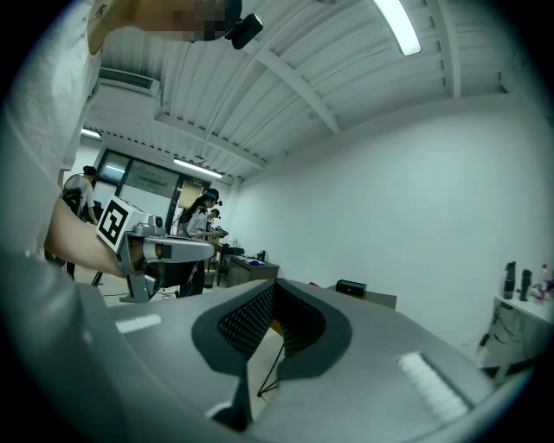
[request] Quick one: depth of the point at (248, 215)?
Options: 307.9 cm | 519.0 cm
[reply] 307.9 cm
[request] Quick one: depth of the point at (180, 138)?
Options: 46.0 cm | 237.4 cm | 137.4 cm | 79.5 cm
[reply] 237.4 cm
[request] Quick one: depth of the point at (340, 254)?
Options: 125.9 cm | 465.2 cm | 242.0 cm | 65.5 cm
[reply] 125.9 cm
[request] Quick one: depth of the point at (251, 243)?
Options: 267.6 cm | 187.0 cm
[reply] 267.6 cm
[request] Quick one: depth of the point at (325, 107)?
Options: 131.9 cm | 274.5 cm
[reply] 131.9 cm
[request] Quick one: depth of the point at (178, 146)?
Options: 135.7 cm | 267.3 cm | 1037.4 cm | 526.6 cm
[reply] 267.3 cm
